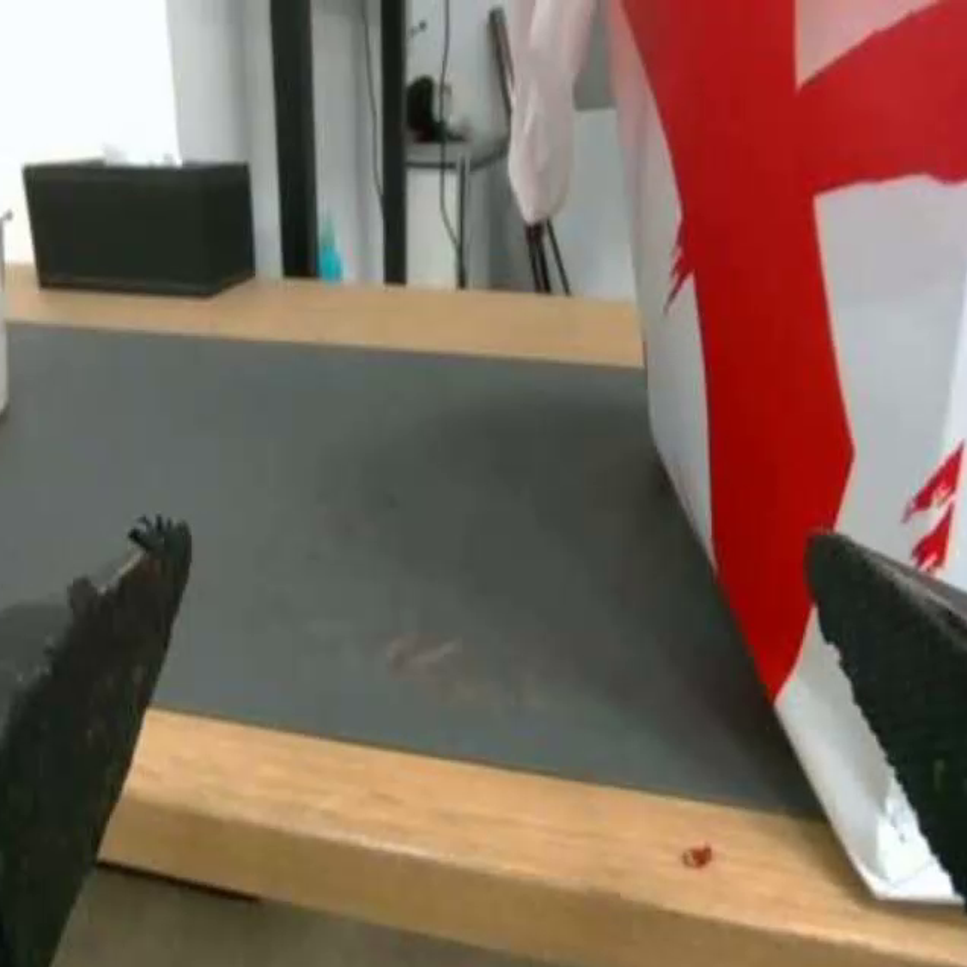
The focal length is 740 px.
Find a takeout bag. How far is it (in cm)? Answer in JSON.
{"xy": [902, 199], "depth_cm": 17.0}
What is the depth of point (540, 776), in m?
0.245
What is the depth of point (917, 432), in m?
0.179
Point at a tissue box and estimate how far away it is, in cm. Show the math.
Location: (116, 225)
Endpoints: (31, 226), (253, 231)
Size in pixels = sqrt((253 - 31)^2 + (231 - 226)^2) = 222 px
Real size ≈ 22.9 cm
Depth = focal length * real size / size in pixels = 740 * 22.9 / 222 = 76.3 cm
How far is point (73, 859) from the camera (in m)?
0.089
